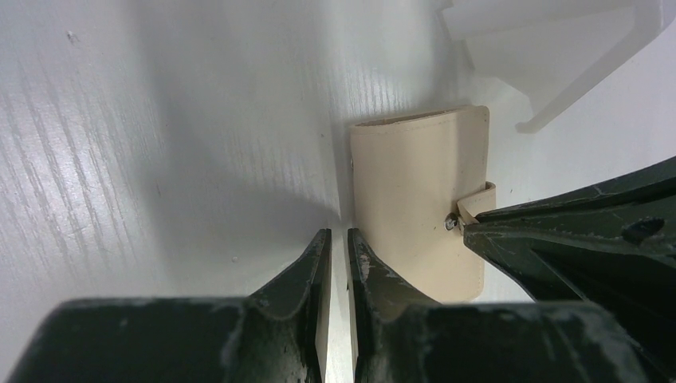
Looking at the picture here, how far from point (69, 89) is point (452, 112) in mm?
136

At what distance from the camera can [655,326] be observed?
0.096 m

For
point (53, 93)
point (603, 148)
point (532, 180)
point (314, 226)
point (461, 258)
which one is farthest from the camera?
point (603, 148)

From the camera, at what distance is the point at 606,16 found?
10.3 centimetres

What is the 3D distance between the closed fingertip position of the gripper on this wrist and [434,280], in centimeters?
5.3

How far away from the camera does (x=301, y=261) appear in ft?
0.341

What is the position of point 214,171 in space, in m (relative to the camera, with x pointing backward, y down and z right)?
(-0.122, -0.008, -0.046)

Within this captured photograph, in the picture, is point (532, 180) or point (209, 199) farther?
point (532, 180)

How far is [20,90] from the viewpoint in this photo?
0.093 metres

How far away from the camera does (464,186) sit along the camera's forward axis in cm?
16.0

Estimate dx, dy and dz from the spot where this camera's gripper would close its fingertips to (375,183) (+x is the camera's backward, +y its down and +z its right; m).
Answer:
(0.011, -0.022, 0.015)

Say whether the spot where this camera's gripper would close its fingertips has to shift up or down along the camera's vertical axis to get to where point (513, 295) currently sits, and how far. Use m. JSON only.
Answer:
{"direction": "down", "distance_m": 0.052}

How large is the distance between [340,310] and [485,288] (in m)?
0.104

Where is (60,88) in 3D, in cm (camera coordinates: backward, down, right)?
(-9.6, -3.0, -8.0)

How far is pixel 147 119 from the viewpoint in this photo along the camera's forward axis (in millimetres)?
108

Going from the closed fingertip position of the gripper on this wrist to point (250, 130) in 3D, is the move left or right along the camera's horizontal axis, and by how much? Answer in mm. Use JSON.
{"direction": "left", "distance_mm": 32}

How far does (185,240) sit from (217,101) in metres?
0.050

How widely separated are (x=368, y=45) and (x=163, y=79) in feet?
0.255

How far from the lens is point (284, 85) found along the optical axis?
0.127 meters

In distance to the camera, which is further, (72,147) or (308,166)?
(308,166)

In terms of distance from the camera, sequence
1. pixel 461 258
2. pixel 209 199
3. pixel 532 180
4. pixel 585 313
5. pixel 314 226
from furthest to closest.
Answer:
pixel 532 180 → pixel 461 258 → pixel 314 226 → pixel 209 199 → pixel 585 313

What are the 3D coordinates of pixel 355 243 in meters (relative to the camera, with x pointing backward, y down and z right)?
(-0.121, 0.018, 0.004)

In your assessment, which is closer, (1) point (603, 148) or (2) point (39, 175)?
(2) point (39, 175)

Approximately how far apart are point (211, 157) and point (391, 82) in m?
0.081

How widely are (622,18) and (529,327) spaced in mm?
113

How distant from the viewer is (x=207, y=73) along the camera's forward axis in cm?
11.4

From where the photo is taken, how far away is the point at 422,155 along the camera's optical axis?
14.3 centimetres
